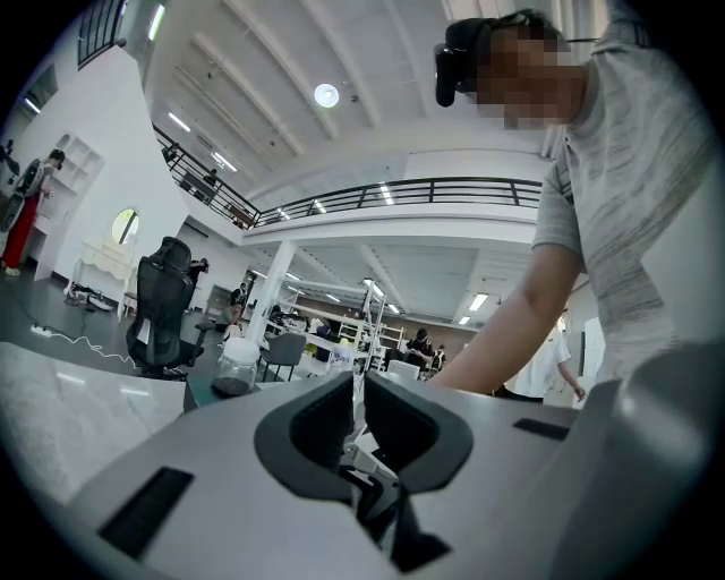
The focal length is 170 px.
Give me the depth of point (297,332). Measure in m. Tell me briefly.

Point (297,332) appears at a camera distance of 2.542 m.

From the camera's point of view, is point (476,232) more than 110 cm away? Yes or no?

yes

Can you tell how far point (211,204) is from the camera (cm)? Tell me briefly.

Point (211,204) lies at roughly 322.0 cm from the camera.

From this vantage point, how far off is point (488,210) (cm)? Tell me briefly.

The camera sees point (488,210) at a depth of 165.4 cm.

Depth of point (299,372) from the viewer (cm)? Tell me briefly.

Along the camera's viewing axis, point (299,372) is 216.6 cm out.

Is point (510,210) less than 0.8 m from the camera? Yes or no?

no

